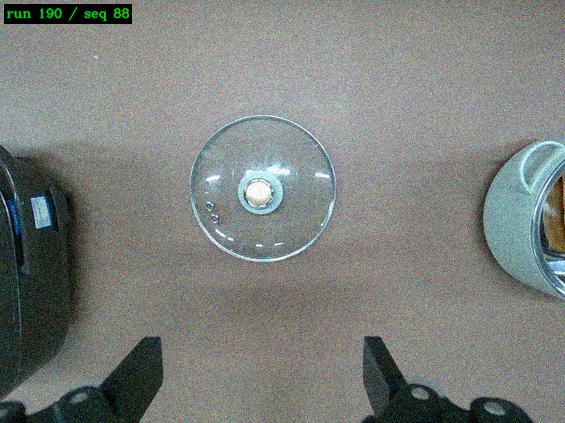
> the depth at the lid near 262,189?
0.506 metres
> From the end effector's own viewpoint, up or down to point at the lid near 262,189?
up
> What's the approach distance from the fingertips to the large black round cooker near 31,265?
0.290 metres
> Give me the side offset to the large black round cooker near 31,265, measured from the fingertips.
0.332 metres to the left
